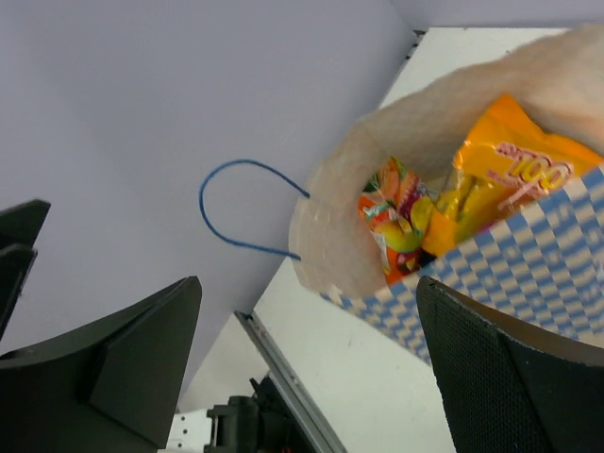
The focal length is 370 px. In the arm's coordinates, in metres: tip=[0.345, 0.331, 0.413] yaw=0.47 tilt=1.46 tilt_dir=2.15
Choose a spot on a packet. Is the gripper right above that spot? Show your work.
Packet: at (394, 203)
Spot straight below the gripper: (563, 386)
Error right in the picture: about -0.072 m
Error up in the picture: about 0.181 m
Picture right, in the arm's axes = (cos(yaw), sin(yaw)) = (cos(0.47), sin(0.47)) = (0.892, 0.453)
Picture up, in the arm's axes = (-sin(yaw), cos(yaw)) = (-0.453, 0.892)
Move = error right * picture right + error up * picture up = -0.072 * (0.892, 0.453) + 0.181 * (-0.453, 0.892) = (-0.146, 0.129) m
New position = tip + move = (0.345, 0.331) + (-0.146, 0.129) = (0.199, 0.460) m
Distance to move = sqrt((-0.146)^2 + 0.129^2) = 0.195 m
Lined up (within 0.02 m)? 0.195 >= 0.02, so no
